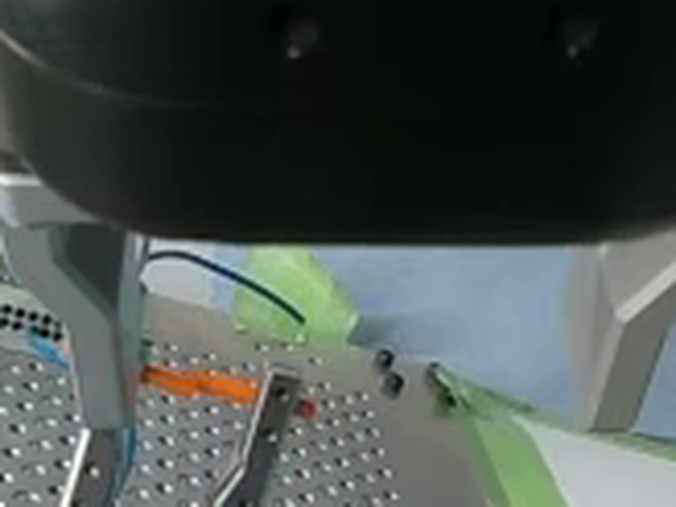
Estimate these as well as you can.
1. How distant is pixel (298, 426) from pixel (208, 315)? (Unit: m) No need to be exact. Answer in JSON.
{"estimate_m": 0.12}
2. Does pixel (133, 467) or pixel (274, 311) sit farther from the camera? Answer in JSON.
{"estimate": "pixel (274, 311)"}
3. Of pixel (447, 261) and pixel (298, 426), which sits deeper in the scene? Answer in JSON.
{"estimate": "pixel (447, 261)"}
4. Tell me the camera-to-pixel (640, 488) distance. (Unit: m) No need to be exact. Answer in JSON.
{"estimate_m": 0.64}
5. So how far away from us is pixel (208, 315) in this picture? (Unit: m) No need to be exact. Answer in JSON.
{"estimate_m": 0.67}
